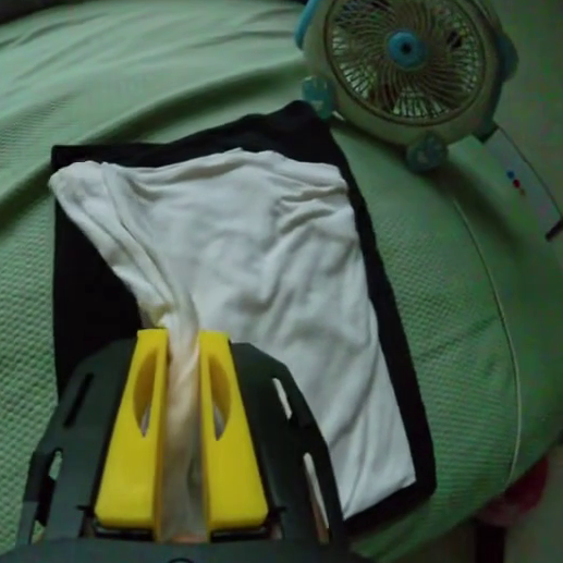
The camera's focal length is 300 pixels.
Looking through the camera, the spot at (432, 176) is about 45.6 centimeters away.
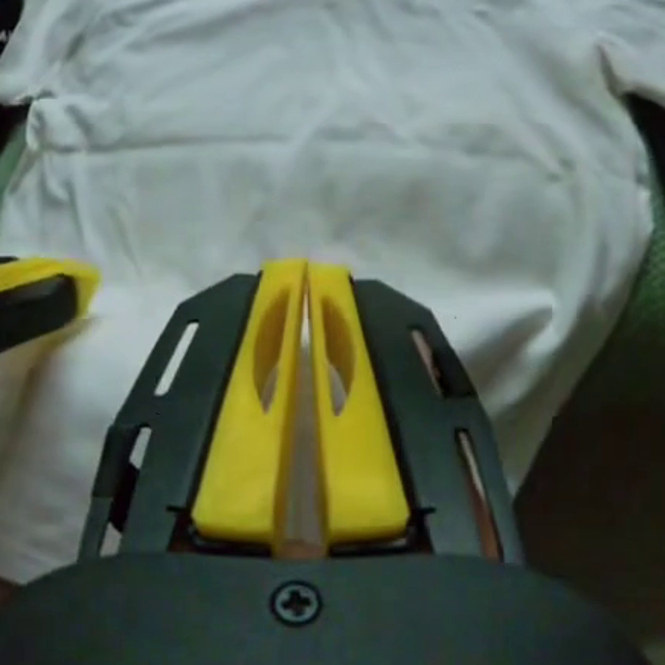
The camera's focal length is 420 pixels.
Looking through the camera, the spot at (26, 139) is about 30.6 centimeters away.
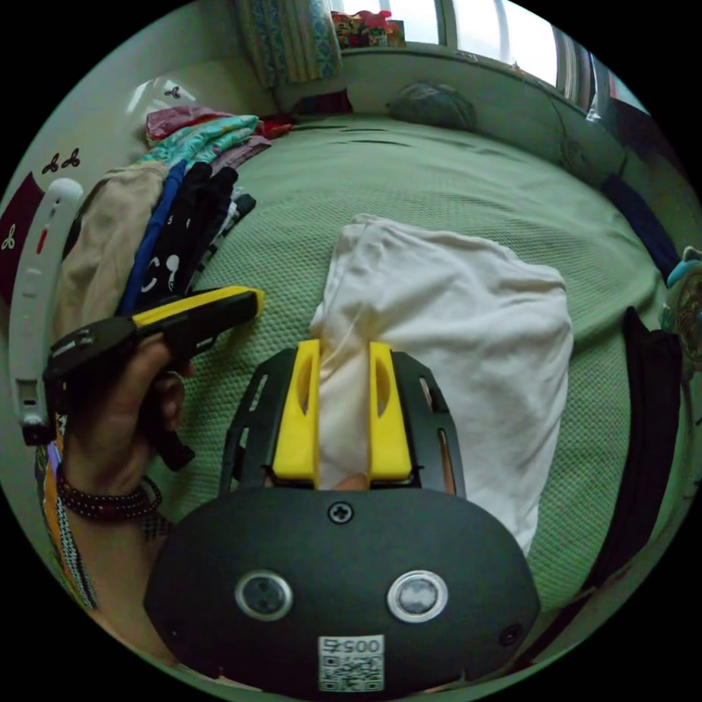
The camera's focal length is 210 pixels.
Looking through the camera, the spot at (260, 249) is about 24.8 centimeters away.
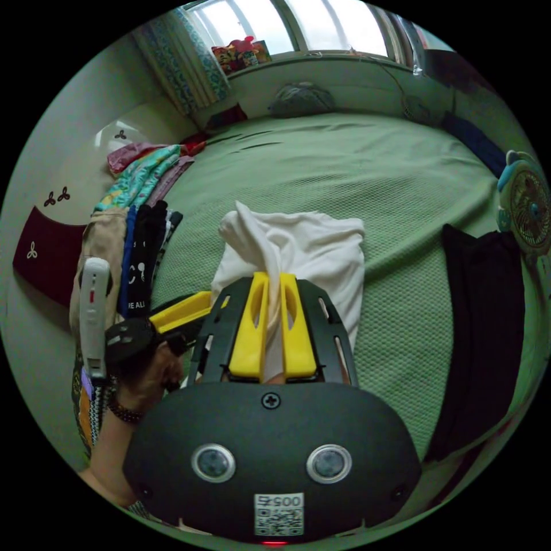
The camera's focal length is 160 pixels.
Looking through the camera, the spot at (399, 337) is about 17.5 centimeters away.
